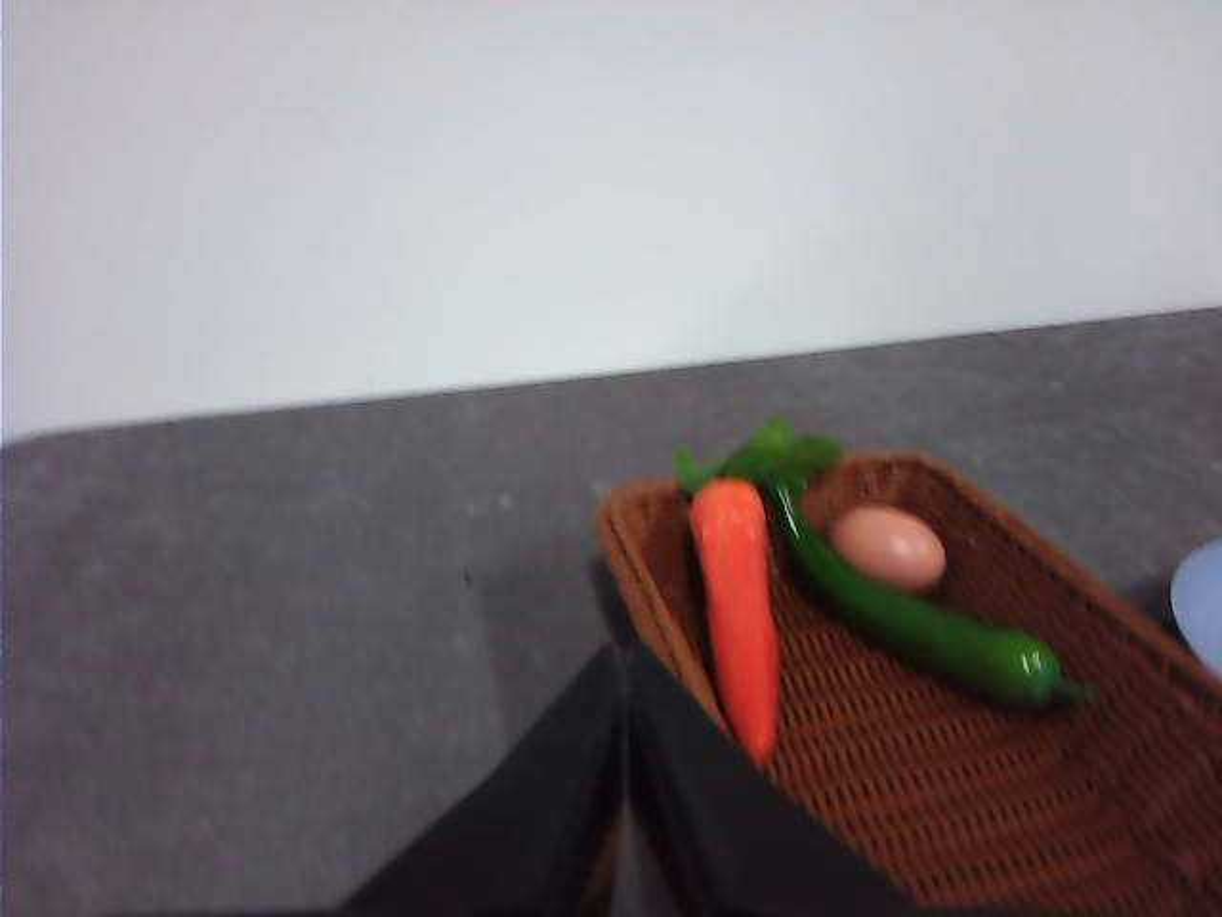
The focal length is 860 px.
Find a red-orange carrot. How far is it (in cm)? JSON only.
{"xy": [728, 516], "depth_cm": 41.4}
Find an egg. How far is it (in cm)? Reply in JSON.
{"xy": [884, 543], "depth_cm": 43.5}
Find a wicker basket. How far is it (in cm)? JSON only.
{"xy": [1083, 807], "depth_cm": 33.5}
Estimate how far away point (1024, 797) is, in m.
0.339
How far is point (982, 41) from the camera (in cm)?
70.9
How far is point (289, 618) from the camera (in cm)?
47.1
